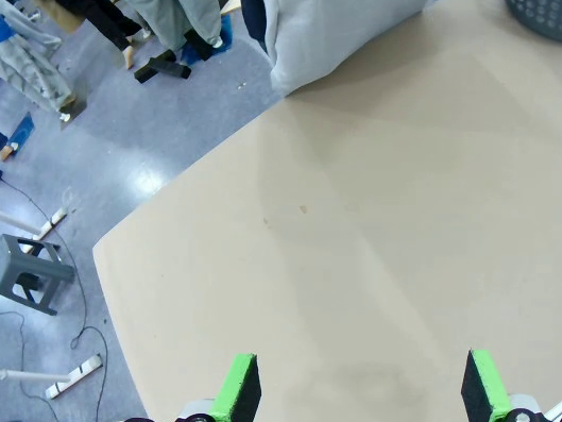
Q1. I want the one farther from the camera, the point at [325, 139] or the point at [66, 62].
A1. point at [66, 62]

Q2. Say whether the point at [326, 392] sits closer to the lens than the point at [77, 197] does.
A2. Yes

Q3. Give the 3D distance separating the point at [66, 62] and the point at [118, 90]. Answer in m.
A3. 1.04

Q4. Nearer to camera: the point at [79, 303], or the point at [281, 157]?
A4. point at [281, 157]

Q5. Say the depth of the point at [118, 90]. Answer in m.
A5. 2.28

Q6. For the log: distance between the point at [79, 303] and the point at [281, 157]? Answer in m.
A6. 1.76

